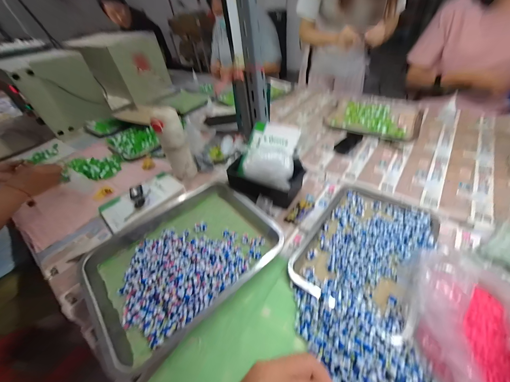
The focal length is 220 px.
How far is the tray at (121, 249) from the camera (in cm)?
45.5
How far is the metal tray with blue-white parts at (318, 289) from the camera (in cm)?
44.6
